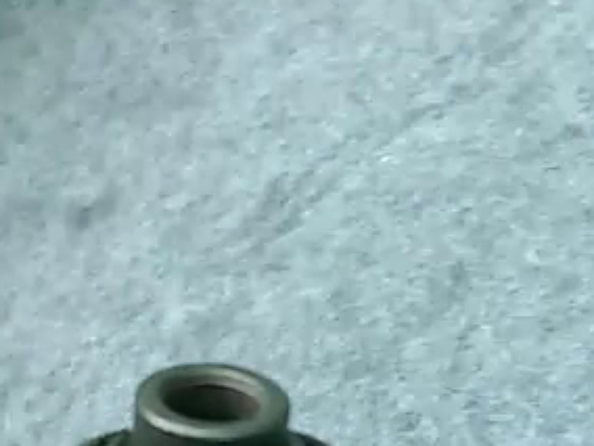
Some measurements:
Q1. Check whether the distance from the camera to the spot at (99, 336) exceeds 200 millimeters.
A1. Yes.

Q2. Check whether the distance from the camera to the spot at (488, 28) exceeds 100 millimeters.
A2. Yes.

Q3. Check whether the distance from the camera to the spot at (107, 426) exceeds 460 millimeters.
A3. No.

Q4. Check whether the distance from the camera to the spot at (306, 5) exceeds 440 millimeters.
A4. No.

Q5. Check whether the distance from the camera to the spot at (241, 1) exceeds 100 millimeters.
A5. Yes.

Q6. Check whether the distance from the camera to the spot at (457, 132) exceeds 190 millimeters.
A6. Yes.

